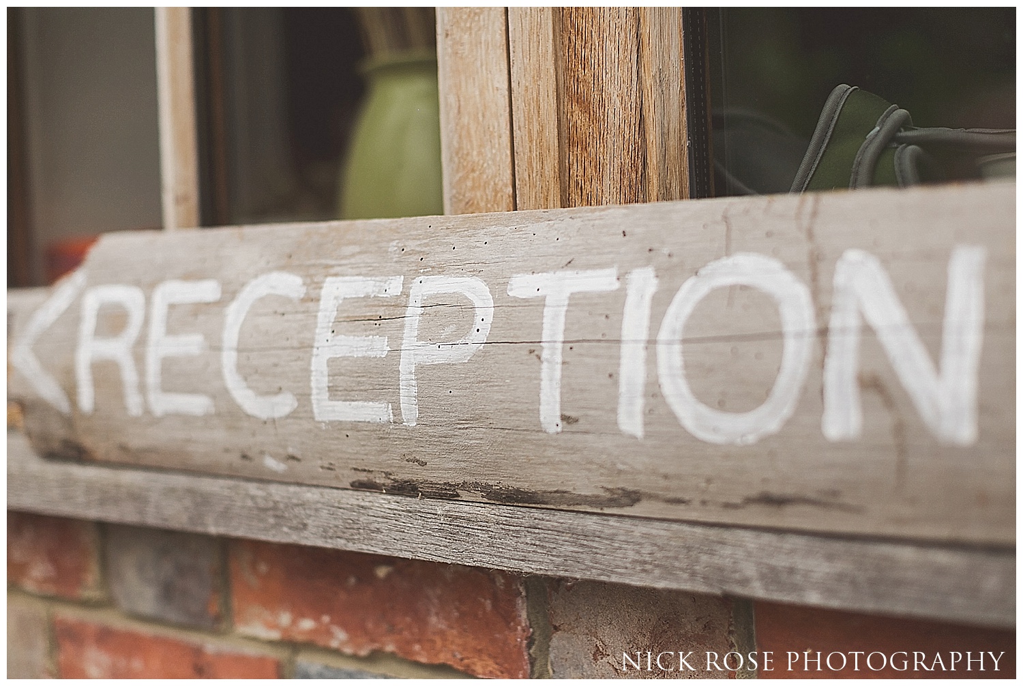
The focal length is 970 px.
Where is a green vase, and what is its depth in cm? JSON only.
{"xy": [395, 142], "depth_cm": 105.6}
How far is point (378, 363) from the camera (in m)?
0.722
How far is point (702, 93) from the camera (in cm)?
75.7
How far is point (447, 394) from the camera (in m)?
0.700
